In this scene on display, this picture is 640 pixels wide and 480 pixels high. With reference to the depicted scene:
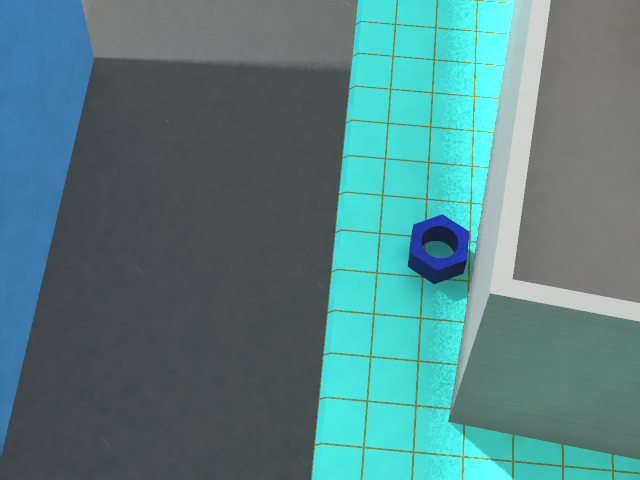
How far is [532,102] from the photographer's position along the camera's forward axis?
27.7cm

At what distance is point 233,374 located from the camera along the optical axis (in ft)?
3.956

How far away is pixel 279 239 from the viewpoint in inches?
50.61

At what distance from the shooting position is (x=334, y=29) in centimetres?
143.2

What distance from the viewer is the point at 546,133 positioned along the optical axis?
36.0 centimetres

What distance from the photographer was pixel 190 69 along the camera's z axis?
1397 mm

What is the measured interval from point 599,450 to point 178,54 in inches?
45.46

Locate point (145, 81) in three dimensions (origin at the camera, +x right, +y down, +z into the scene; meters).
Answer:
(-0.204, -0.185, 1.387)

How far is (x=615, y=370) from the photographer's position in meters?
0.271

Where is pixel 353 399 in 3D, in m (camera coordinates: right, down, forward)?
(0.009, 0.043, 0.319)

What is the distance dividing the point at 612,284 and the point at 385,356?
0.068 m

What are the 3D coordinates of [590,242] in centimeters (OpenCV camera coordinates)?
(7.8, 0.1, 34.2)

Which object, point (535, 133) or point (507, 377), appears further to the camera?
point (535, 133)

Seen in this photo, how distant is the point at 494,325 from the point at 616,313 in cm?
2.8

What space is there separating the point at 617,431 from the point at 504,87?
0.352 ft

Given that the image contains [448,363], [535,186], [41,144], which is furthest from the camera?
[41,144]

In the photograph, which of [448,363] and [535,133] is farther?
[535,133]

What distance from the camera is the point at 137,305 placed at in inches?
48.89

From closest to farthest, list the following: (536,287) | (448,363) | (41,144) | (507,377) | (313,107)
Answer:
(536,287) < (507,377) < (448,363) < (41,144) < (313,107)

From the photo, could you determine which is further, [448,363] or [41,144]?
[41,144]

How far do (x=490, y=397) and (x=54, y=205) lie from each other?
1036 mm

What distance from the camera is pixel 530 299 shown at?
251 millimetres

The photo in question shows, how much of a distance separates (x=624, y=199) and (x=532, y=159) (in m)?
0.029
